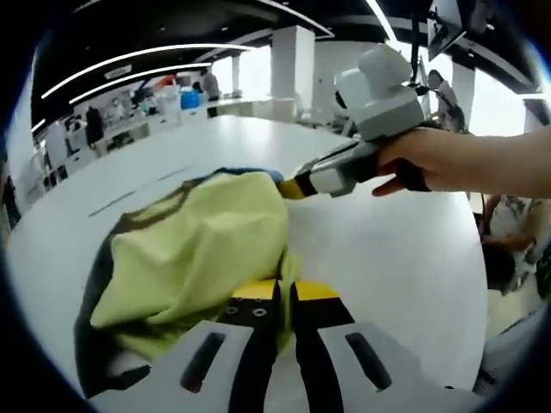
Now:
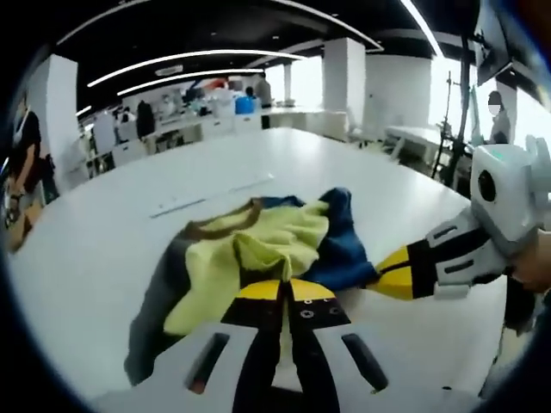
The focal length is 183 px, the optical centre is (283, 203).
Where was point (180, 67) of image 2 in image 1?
[129, 67]
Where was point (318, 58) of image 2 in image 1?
[267, 47]
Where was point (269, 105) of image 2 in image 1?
[217, 98]
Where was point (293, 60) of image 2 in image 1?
[241, 51]
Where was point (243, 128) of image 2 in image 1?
[188, 121]
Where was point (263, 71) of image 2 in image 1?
[211, 65]
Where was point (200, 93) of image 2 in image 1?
[148, 92]
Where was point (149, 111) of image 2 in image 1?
[97, 116]
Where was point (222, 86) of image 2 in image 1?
[171, 83]
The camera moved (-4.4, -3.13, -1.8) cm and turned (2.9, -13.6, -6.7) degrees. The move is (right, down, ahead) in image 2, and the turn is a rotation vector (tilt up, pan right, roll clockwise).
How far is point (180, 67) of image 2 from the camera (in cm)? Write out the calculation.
Same point in image 1: (129, 67)
Lens distortion: too large to triangulate
Depth by eye ≈ 360.6 cm
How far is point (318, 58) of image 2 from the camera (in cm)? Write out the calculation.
Same point in image 1: (267, 47)
Lens distortion: too large to triangulate
Depth by eye ≈ 383.8 cm
